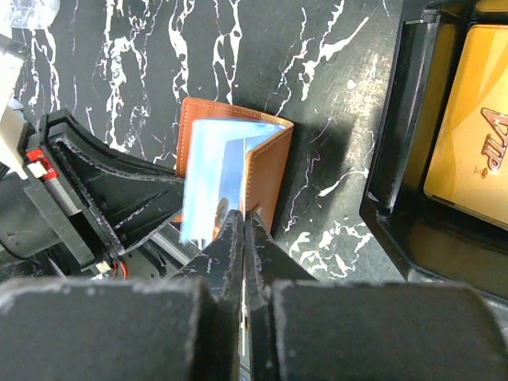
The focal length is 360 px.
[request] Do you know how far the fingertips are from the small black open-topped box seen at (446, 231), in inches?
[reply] Distance is 4.1 in.
